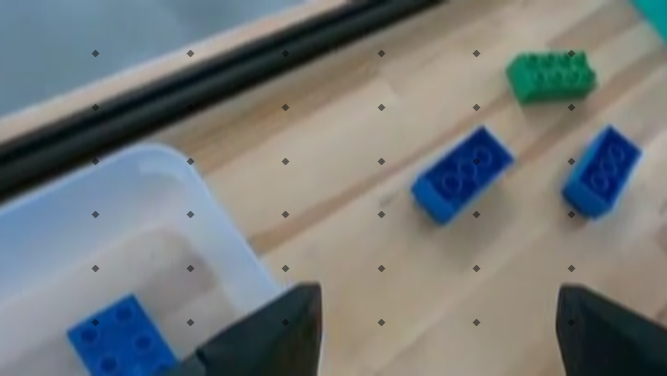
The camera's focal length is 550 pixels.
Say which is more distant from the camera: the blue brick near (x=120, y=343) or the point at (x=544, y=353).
The farther one is the point at (x=544, y=353).
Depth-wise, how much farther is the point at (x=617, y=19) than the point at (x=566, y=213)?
It's 104mm deeper.
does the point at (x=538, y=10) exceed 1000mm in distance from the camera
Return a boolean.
False
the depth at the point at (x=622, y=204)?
It's roughly 380mm from the lens.
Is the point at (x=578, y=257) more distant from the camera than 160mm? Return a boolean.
True
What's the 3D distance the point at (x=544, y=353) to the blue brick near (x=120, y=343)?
It's about 236mm.
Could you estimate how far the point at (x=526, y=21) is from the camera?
Its depth is about 443mm.
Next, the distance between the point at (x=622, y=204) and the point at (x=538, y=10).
Close to 182mm.
